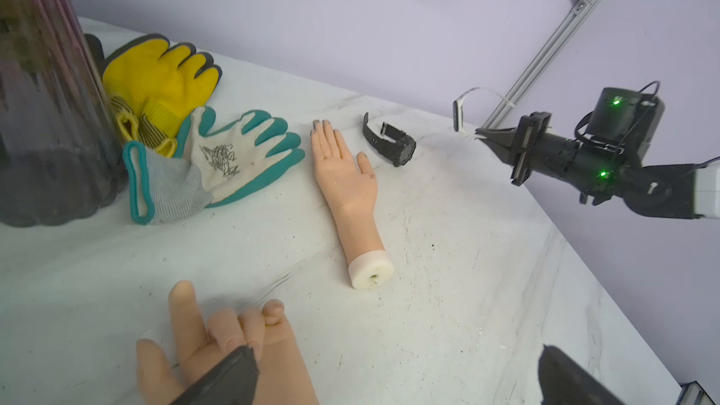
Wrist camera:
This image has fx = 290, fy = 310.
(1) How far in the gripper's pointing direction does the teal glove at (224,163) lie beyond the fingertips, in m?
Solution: 0.240 m
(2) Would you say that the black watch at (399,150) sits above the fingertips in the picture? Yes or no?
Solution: yes
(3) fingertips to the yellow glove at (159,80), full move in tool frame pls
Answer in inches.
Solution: left by 11.4 in / up by 2.1 in / forward by 12.0 in
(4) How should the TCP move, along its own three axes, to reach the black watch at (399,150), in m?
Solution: left by 0.001 m / down by 0.060 m / forward by 0.407 m
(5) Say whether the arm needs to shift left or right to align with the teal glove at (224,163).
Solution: left
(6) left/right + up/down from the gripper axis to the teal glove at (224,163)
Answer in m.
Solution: left by 0.196 m / down by 0.021 m
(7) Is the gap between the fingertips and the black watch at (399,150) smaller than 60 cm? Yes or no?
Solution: yes
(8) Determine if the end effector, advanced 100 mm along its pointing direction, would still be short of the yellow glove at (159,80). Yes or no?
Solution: yes
